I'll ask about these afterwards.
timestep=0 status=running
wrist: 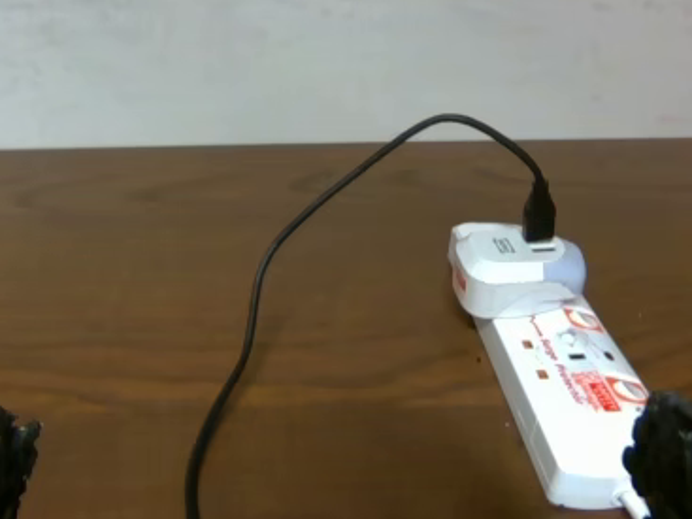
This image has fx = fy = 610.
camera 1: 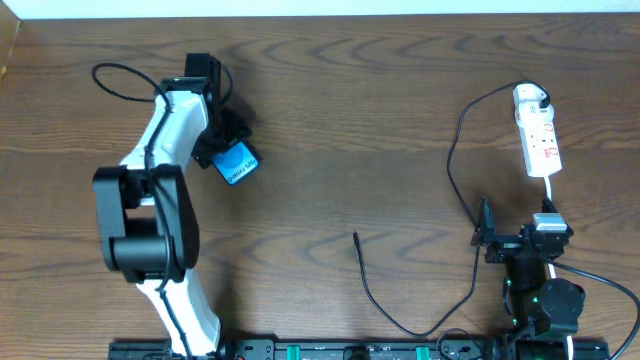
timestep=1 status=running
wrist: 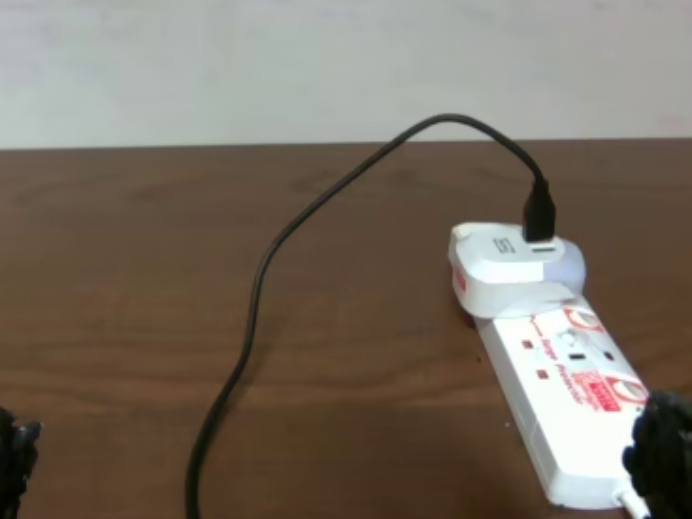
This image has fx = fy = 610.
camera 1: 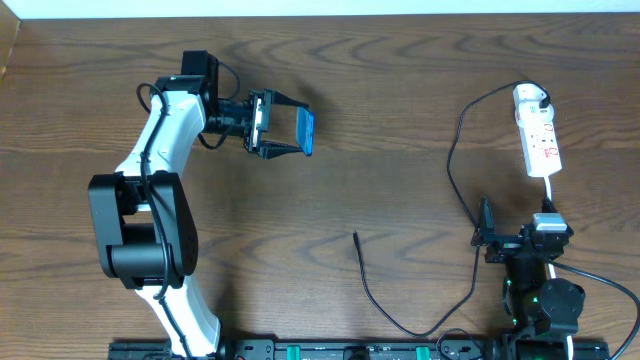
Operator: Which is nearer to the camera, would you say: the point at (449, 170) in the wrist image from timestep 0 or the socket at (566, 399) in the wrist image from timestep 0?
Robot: socket at (566, 399) in the wrist image from timestep 0
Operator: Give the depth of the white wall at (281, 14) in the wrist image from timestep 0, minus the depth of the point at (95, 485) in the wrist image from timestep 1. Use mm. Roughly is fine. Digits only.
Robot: 265
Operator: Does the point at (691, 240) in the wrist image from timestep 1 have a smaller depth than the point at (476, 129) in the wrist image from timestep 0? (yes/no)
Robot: yes
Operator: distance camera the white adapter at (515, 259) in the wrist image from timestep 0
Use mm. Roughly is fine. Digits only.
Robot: 344
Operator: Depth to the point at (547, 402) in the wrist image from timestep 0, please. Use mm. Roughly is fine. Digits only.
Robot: 300
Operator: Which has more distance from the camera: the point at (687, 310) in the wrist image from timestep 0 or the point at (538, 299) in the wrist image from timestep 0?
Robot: point at (687, 310) in the wrist image from timestep 0
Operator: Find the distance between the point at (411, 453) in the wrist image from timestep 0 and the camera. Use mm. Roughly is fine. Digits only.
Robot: 304
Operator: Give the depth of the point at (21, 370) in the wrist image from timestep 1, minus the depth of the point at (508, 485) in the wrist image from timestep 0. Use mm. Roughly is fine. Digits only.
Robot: 53
